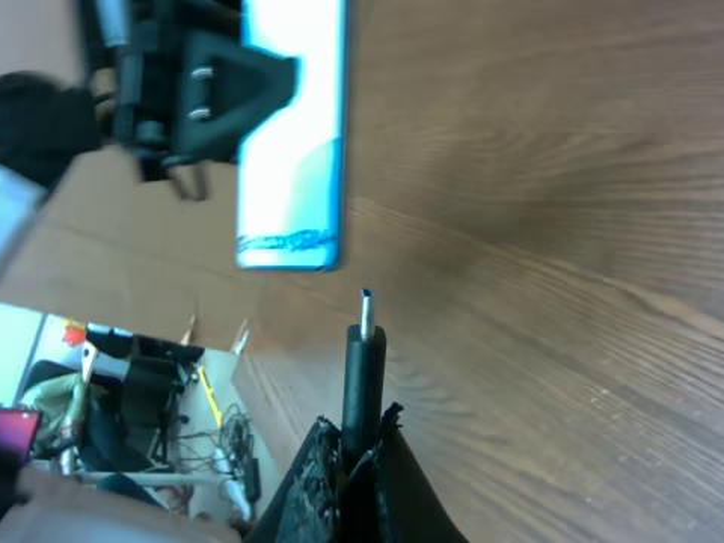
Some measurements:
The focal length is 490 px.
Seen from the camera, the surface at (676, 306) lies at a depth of fourteen inches.
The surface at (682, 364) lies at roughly thirteen inches from the camera.
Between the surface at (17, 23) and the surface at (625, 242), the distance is thirty-three inches.
